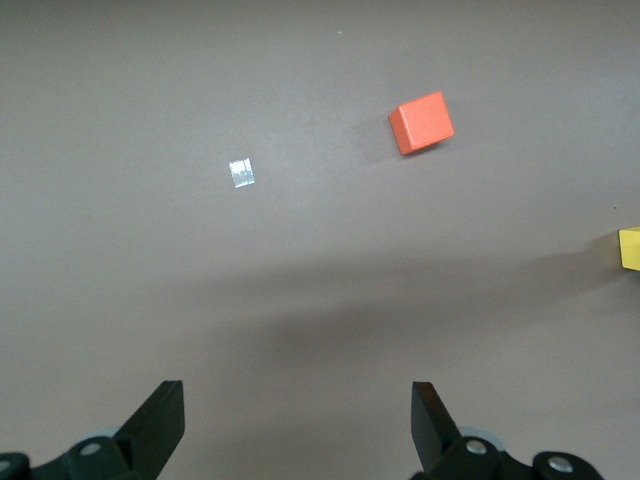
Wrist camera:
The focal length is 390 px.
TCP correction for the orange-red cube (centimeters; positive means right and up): [11, 17]
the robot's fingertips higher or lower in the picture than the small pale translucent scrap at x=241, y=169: lower
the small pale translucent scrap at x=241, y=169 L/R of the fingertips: left
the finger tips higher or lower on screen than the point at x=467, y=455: higher
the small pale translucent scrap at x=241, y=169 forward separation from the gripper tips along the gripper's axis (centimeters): 30
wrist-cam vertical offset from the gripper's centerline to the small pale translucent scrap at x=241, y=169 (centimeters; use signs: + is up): 12
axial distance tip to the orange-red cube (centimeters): 26
